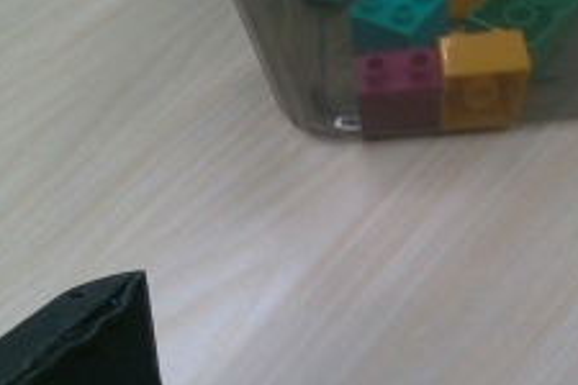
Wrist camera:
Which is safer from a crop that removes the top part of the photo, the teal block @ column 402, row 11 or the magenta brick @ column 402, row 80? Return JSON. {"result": "the magenta brick"}
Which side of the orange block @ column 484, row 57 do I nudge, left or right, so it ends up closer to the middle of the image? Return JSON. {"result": "right"}
